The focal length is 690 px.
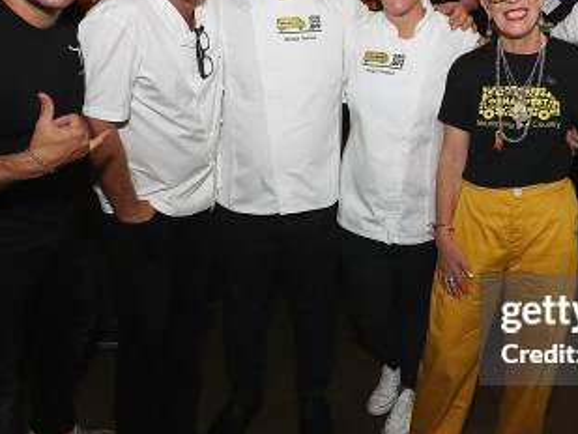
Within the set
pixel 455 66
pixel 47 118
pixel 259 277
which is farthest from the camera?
pixel 259 277

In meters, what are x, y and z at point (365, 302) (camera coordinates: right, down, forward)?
(0.31, 0.34, 2.72)

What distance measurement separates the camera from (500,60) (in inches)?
82.7

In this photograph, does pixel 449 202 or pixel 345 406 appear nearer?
pixel 449 202

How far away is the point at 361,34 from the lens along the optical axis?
2490mm

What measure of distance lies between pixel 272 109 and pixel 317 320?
2.84 ft

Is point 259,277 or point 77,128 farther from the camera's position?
point 259,277

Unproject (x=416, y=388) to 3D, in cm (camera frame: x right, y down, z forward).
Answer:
(50, 67, 267)

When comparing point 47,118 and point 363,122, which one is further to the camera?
point 363,122

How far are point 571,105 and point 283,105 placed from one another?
0.99m

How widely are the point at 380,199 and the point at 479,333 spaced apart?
597 millimetres

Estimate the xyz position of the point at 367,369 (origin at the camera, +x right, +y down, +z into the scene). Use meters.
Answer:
(0.39, 0.75, 3.39)

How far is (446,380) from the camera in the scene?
2328 mm

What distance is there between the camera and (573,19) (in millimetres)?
2130

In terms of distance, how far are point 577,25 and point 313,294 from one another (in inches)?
54.2

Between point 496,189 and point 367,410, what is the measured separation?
134 cm

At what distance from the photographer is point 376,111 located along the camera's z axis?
2435 millimetres

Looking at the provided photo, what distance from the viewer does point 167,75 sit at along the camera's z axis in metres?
2.24

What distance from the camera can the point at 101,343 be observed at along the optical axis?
3.82 metres

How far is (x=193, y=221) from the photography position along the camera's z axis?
246cm

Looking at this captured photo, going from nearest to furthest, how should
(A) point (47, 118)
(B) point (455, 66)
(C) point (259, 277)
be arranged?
(A) point (47, 118), (B) point (455, 66), (C) point (259, 277)

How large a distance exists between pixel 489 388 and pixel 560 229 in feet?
4.46

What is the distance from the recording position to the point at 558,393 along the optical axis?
3.09m
